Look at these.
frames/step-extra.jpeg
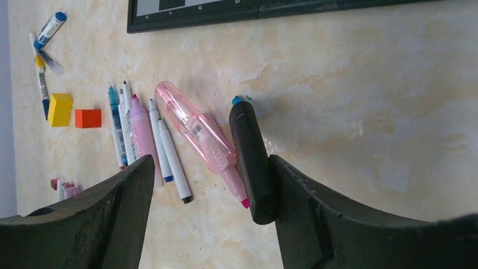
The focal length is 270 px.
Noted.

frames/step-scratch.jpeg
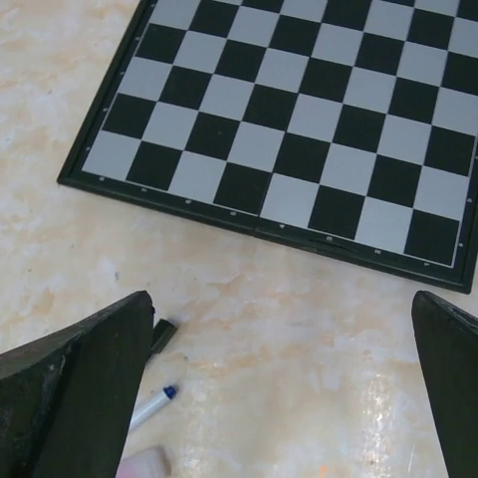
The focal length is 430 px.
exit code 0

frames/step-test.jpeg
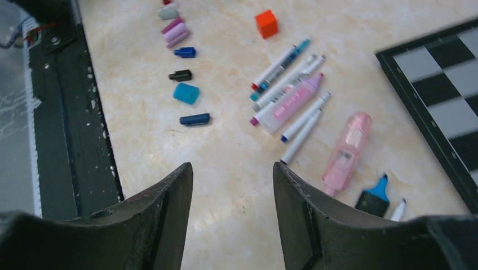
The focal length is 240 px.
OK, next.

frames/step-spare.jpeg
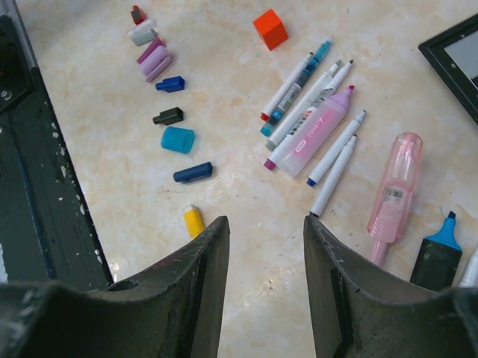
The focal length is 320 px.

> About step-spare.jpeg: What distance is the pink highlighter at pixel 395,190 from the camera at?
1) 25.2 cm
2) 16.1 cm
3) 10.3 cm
1
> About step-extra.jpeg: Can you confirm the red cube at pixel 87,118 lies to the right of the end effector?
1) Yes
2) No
2
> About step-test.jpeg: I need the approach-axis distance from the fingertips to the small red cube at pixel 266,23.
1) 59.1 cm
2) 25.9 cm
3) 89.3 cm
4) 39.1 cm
2
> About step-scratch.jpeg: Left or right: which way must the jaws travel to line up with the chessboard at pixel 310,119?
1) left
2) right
2
